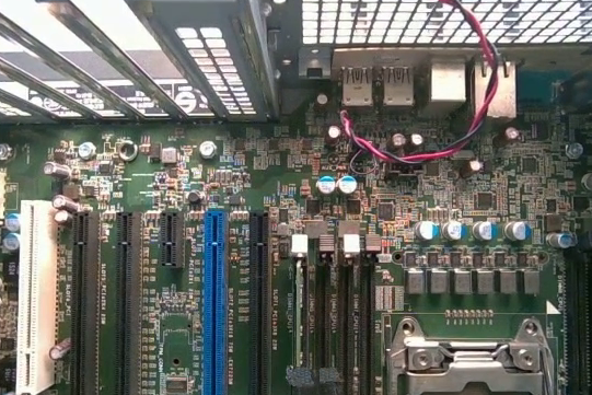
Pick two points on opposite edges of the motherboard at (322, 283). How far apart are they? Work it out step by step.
Real span ~ 26.4 cm
Endpoints: (2, 287), (565, 280)
Apparent span = sqrt((565 - 2)**2 + (287 - 280)**2) = 563 px
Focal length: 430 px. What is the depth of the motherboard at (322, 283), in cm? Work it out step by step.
Distance from the camera = focal length * real span / apparent span = 430 * 26.4 / 563 = 20.2 cm
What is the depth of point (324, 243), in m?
0.18
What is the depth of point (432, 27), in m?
0.15
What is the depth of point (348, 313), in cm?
19.8
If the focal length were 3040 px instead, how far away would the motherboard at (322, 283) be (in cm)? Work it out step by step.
Distance from the camera = focal length * real span / apparent span = 3040 * 26.4 / 563 = 142.6 cm
